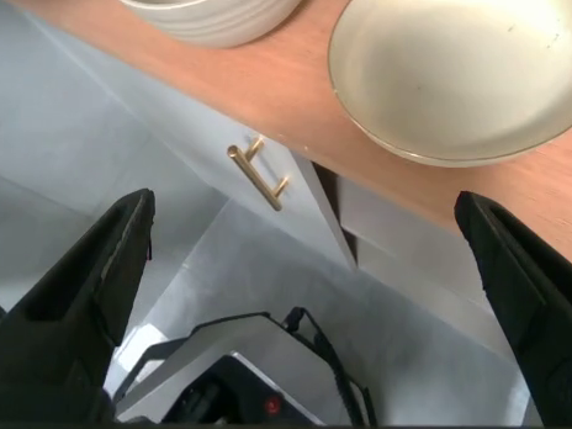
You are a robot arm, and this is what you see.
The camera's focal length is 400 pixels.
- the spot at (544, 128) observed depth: 208mm
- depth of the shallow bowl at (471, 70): 235mm
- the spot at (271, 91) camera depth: 272mm
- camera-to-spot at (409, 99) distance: 239mm
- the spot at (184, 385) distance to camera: 772mm
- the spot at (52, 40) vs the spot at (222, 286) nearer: The spot at (52, 40)
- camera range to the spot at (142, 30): 333mm
